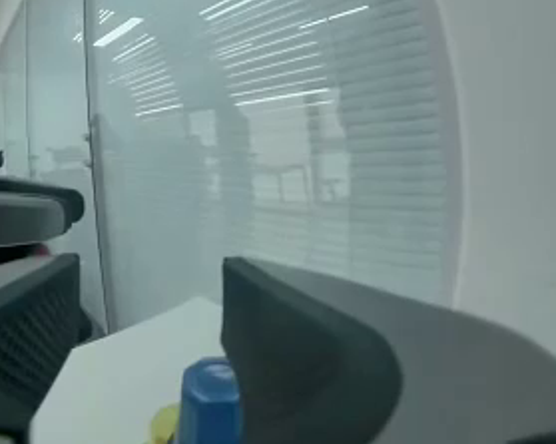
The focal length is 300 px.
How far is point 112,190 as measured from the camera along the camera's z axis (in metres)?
0.94

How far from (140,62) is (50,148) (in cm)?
91.2

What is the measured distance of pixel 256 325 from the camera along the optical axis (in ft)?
0.35

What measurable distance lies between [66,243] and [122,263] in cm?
50.6

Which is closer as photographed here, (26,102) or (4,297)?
(4,297)

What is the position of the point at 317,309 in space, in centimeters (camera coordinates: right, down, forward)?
(1.1, 2.3, 8.7)

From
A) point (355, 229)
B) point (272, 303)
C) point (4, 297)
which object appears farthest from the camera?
point (355, 229)

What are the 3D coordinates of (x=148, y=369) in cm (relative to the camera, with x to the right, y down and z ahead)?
(-19.7, 26.8, 50.4)

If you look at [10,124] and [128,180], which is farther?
[10,124]

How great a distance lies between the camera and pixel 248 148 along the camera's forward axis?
622mm

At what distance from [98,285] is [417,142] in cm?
117.0

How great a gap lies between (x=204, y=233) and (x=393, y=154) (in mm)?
458

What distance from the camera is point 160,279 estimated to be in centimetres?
89.5

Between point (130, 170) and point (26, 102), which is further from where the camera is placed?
point (26, 102)

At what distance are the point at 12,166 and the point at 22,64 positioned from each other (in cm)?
94.7

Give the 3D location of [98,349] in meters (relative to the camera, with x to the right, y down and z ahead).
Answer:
(-0.307, 0.266, 0.520)

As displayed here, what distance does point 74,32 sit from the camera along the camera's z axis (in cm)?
86.7

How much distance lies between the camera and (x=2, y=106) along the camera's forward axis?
1.88 m

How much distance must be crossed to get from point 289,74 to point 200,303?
1.810 feet

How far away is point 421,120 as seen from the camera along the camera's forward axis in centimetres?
45.5

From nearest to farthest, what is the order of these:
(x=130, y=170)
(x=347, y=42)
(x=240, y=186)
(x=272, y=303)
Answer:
(x=272, y=303) < (x=347, y=42) < (x=240, y=186) < (x=130, y=170)

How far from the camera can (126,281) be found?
3.344 feet

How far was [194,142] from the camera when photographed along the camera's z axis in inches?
27.15
